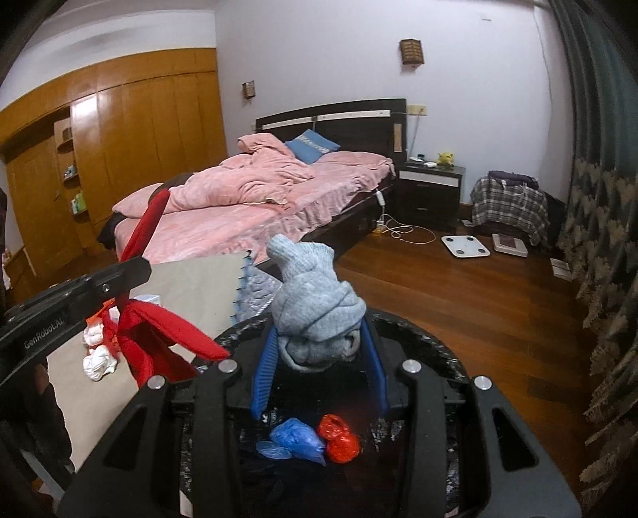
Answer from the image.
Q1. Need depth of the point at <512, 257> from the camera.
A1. Approximately 50 in.

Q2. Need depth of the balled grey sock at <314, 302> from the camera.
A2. Approximately 4 in.

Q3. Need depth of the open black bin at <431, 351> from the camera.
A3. Approximately 10 in.

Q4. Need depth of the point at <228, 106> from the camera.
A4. Approximately 116 in.

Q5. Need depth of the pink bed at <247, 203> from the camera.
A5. Approximately 45 in.

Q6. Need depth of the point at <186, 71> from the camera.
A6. Approximately 91 in.

